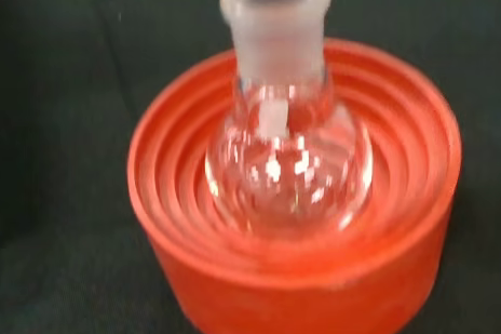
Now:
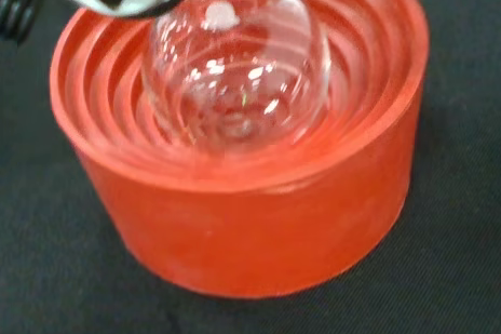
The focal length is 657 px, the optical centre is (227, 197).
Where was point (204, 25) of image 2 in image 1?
[264, 135]
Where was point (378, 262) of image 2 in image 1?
out of view
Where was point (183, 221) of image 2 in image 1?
[243, 306]
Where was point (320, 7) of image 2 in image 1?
[362, 106]
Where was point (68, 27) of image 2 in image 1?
[141, 123]
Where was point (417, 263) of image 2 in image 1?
out of view
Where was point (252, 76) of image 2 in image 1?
[304, 180]
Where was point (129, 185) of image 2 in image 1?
[198, 275]
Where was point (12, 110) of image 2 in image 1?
[76, 175]
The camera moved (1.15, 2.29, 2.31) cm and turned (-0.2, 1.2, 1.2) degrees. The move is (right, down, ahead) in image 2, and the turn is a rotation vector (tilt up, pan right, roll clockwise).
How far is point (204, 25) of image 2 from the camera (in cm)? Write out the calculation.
Match in image 1: (264, 135)
Lens distortion: small
With the camera's turn undone = (264, 135) rotated by (0.2, -1.2, -1.2) degrees = (249, 132)
Disparity in y = 132 - 25 = 107 px
Pixels from centre = 132 - 197 = -65 px
Depth = (focal length × move down - pixels from centre × move ahead) / disparity = (657 × 2.29 - (-65) × 2.31) / 107 = (1504.53 - (-150.15)) / 107 = 1654.68 / 107 = 15.5 cm
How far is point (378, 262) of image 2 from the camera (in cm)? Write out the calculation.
Match in image 1: out of view, so can't triangulate
Depth by eye ≈ 18.1 cm
